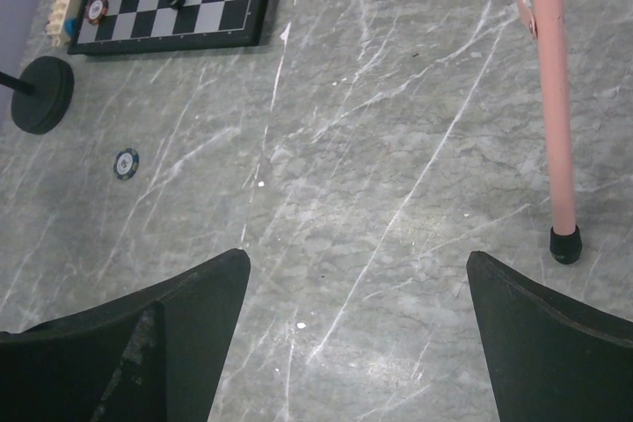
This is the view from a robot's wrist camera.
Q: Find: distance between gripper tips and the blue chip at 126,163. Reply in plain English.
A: 42.9cm away.
